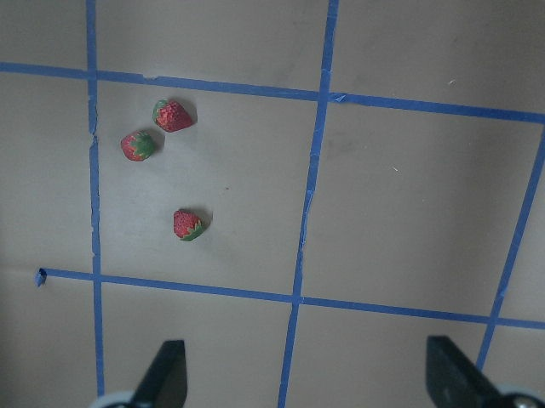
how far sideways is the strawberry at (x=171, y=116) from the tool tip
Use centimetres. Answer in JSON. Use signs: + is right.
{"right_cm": -11.7}
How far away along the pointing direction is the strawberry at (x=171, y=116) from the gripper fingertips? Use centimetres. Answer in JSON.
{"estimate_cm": 24.8}
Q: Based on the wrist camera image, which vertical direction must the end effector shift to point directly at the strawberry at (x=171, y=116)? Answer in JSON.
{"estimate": "up"}
